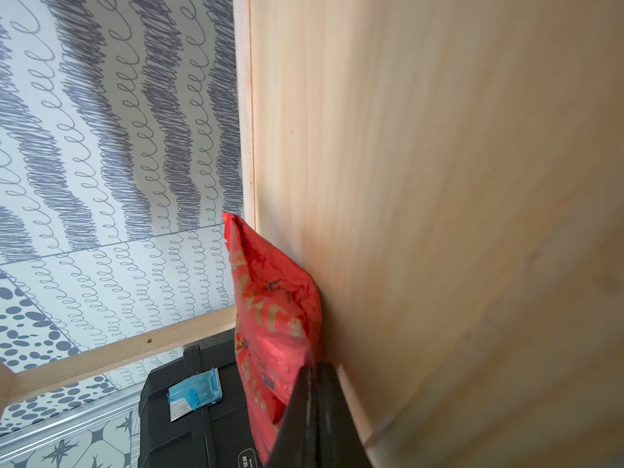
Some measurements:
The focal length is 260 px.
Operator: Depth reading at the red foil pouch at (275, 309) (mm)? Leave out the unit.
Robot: 99
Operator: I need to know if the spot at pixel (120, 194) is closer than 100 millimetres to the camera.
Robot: Nope.
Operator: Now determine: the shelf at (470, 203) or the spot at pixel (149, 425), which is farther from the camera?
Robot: spot at pixel (149, 425)
